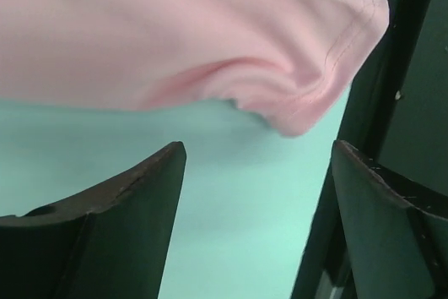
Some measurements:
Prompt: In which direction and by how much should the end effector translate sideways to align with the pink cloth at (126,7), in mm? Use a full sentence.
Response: Lining my fingers up with the pink cloth at (126,7) takes a sideways move of 61 millimeters left.

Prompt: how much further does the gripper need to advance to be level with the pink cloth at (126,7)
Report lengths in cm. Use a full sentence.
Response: The fingertips would come level with the pink cloth at (126,7) after a forward move of 5.3 centimeters.

